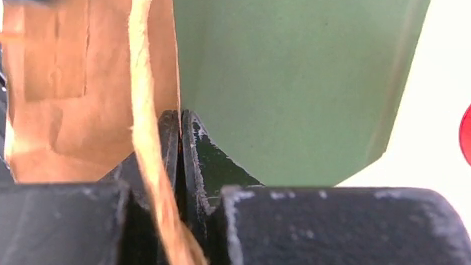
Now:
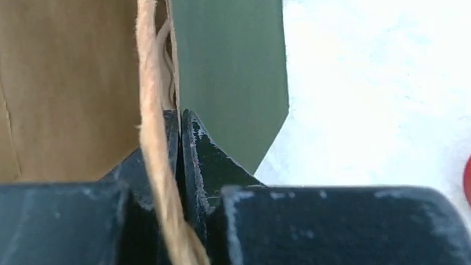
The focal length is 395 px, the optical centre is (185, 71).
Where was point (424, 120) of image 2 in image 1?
[418, 74]
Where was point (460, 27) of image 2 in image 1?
out of view
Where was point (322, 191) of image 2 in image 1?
on the gripper
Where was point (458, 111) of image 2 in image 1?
[455, 62]
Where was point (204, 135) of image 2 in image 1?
on the gripper
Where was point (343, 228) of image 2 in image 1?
on the gripper
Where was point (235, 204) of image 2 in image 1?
on the gripper
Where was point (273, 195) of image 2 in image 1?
on the gripper
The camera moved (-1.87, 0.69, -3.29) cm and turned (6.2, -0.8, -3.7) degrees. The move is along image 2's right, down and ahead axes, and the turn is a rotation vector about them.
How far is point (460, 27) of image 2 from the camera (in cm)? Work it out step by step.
Match in image 1: out of view, so can't triangulate
Estimated depth ≈ 40.9 cm
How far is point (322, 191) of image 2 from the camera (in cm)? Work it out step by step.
Match in image 1: it moves with the camera, so can't triangulate
Estimated depth ≈ 3.4 cm
